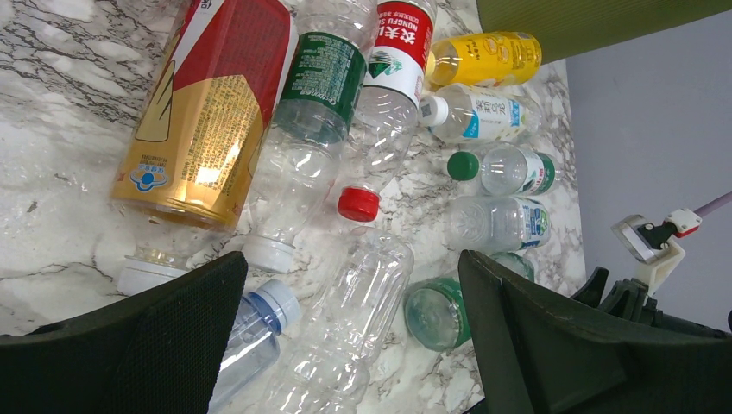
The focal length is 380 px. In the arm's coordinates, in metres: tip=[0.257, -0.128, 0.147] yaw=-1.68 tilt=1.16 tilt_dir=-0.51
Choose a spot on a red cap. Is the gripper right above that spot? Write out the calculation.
Red cap: at (359, 200)
Spot straight below the gripper: (216, 259)
Error right in the image: about 0.093 m
Error up in the image: about 0.045 m
Image right, in the arm's axes = (cos(yaw), sin(yaw)) = (cos(-1.68), sin(-1.68)) = (-0.109, -0.994)
Image up, in the arm's axes = (-sin(yaw), cos(yaw)) = (0.994, -0.109)
Move = error right * image right + error up * image up = 0.093 * (-0.109, -0.994) + 0.045 * (0.994, -0.109) = (0.035, -0.097) m
Goal = tip + move = (0.257, -0.128) + (0.035, -0.097) = (0.292, -0.225) m
Distance to move = sqrt(0.035^2 + (-0.097)^2) = 0.103 m
Lined up (within 0.02 m)? 0.103 >= 0.02, so no
